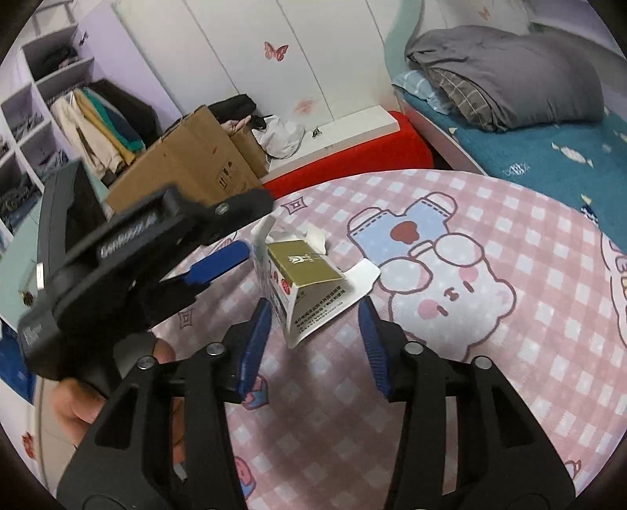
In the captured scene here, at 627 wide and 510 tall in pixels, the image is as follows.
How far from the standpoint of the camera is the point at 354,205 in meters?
0.202

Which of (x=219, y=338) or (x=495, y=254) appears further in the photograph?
(x=219, y=338)

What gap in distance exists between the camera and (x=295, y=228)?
0.703ft

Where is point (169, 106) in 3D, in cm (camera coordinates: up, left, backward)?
(73.2, 78.6, -98.4)

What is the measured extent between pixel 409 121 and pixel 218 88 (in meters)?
0.993

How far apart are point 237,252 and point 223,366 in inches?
5.23

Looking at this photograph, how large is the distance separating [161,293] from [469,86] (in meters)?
0.859

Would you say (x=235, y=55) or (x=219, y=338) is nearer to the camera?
(x=219, y=338)

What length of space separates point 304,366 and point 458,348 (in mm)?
87

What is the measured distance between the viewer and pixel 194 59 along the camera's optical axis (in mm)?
858

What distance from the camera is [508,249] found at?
4.53 inches

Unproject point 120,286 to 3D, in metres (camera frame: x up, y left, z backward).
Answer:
(-0.019, 0.083, -0.077)

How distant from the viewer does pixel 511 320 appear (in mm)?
91

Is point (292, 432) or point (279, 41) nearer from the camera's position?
point (292, 432)

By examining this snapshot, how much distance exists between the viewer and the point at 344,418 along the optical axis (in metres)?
0.101

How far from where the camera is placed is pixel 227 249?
19.3cm

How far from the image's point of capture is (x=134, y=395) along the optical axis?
0.164 feet
